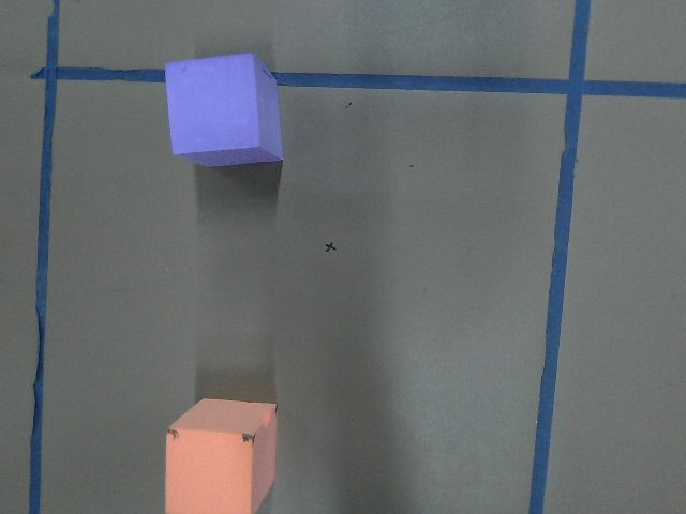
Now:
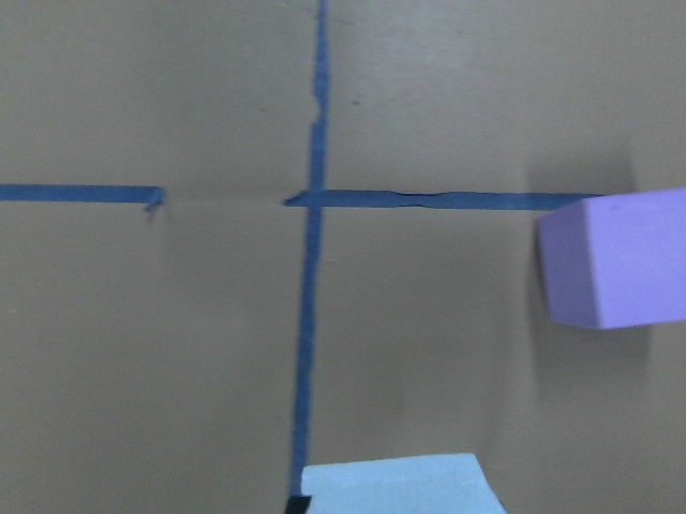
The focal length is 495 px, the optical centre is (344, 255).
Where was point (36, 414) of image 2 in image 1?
out of view
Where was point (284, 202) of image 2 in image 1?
[29, 76]
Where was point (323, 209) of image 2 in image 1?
[56, 81]
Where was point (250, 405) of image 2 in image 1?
[10, 220]
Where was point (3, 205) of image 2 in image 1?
out of view
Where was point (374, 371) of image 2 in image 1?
[89, 199]
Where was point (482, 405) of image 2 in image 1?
[161, 225]
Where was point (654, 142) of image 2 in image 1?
[292, 29]
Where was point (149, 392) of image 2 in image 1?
out of view
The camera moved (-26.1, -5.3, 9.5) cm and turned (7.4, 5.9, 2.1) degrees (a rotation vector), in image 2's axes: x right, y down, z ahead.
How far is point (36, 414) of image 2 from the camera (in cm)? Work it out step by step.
In image 1: out of view, so can't triangulate
Depth ~ 28.3 cm
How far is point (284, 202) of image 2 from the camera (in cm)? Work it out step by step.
In image 1: (29, 76)
Lens distortion: small
Corrected for the turn = (29, 76) rotated by (-7.4, -5.9, -2.1) degrees = (-40, 148)
Disparity in x = -40 - 284 = -324 px
Pixels from centre = -40 - 344 = -384 px
Depth = (focal length * move right - pixels from centre * move ahead) / disparity = (495 * (-26.1) - (-384) * 9.5) / (-324) = (-12919.5 - (-3648)) / (-324) = -9271.5 / (-324) = 28.6 cm
